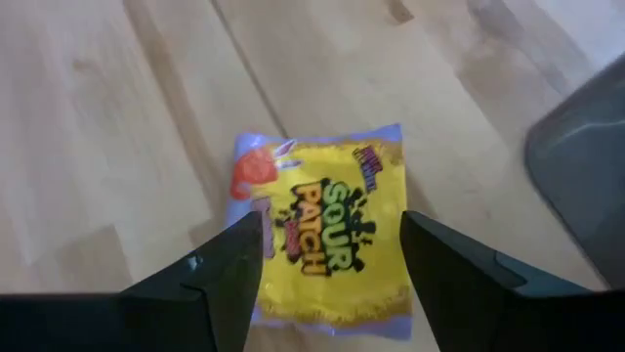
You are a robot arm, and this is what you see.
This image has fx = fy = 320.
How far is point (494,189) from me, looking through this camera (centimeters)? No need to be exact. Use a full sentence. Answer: Relative to the camera, point (494,189) sits at a depth of 14 cm.
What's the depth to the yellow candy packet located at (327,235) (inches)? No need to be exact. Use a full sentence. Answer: The yellow candy packet located at (327,235) appears at a camera distance of 5 in.
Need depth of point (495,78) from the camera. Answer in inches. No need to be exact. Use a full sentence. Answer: Looking through the camera, point (495,78) is about 6 in away.
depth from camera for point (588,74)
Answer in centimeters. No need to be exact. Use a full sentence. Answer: Point (588,74) appears at a camera distance of 15 cm.
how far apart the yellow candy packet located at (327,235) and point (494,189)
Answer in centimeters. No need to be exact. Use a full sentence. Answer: The distance separating the yellow candy packet located at (327,235) and point (494,189) is roughly 8 cm.
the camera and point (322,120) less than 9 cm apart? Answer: No.
